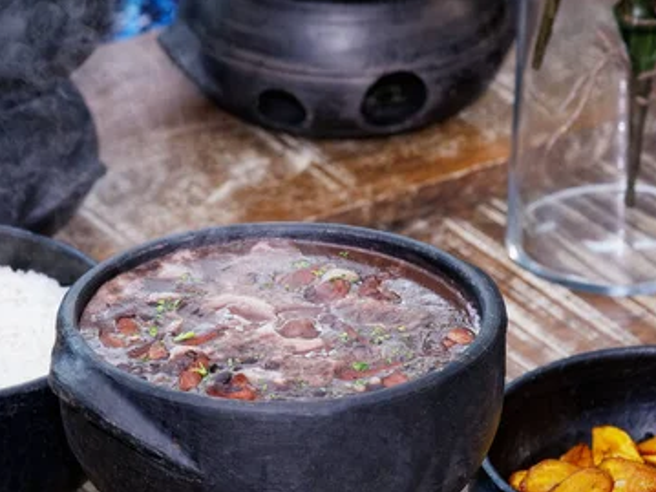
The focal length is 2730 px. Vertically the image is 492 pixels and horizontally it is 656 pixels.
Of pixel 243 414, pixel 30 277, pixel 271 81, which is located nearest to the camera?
pixel 243 414

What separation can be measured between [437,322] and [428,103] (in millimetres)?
1529

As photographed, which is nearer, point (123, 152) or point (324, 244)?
point (324, 244)

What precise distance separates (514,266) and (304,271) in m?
1.11

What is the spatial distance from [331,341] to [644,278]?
127 cm

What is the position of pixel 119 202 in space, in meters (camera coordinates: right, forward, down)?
(-0.30, 3.88, -0.06)

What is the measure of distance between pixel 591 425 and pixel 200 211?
95 cm

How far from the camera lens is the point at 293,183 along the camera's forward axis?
393cm

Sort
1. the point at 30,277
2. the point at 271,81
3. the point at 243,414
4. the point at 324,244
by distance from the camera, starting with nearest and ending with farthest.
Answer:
the point at 243,414 → the point at 324,244 → the point at 30,277 → the point at 271,81

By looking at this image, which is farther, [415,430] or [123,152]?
[123,152]

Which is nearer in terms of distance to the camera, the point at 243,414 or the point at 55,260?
the point at 243,414

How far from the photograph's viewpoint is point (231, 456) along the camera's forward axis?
2.29m

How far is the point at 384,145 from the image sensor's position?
13.4 ft

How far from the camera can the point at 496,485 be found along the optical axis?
2.70 metres

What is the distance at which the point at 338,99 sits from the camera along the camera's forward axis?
3.95 m

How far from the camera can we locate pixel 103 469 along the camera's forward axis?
244cm

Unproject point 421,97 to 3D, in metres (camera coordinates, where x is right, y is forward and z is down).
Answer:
(0.14, 4.06, -0.22)

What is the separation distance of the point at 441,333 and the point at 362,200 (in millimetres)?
1387

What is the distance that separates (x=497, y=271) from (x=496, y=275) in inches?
0.6

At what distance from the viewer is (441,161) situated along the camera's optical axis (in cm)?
400

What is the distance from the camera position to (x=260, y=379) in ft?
7.76

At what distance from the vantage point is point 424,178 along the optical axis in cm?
394

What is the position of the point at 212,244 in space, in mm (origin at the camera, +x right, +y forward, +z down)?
(-114, 2707, -2)
